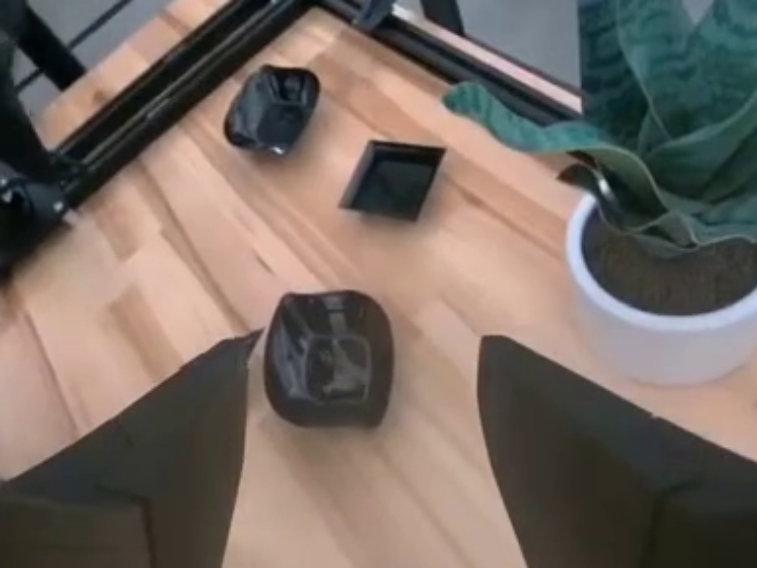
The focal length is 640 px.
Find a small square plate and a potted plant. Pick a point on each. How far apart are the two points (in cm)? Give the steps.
Small square plate: at (395, 174), depth ~ 46.9 cm
Potted plant: at (700, 91), depth ~ 24.4 cm
Offset in the image plane ~ 8.7 cm
Depth offset = 46.9 - 24.4 = 22.5 cm
Total distance = sqrt(offset in the image plane**2 + depth offset**2) = sqrt(8.7**2 + 22.5**2) = 24.1 cm
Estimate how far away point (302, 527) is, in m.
0.370
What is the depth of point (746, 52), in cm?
23.4
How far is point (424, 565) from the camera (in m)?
0.335
